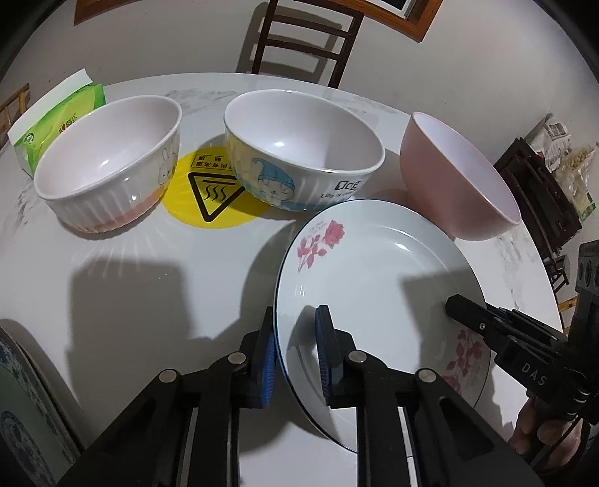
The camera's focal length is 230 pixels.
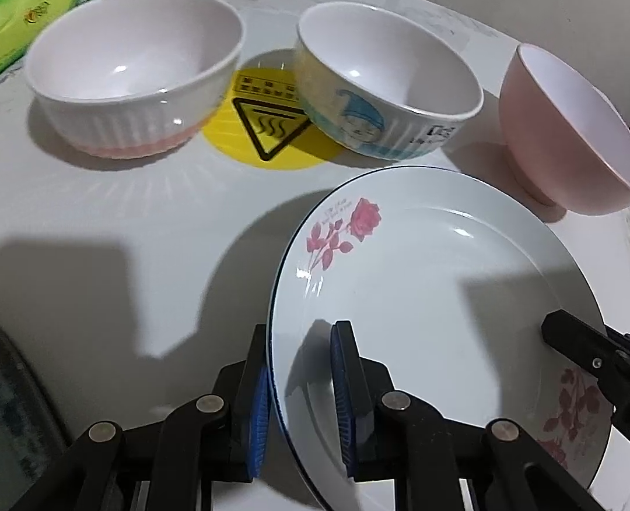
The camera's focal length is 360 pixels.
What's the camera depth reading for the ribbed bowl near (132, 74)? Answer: It's roughly 7.3 inches from the lens.
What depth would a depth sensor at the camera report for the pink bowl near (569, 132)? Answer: About 6.4 inches.
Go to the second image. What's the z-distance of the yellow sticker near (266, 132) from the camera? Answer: 8.0 inches, roughly.
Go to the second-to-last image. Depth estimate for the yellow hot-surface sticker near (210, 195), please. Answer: Looks like 6.4 inches.
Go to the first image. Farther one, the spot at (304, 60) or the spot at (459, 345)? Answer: The spot at (304, 60) is the more distant one.
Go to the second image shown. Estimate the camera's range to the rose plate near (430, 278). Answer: The depth is 6.3 inches.
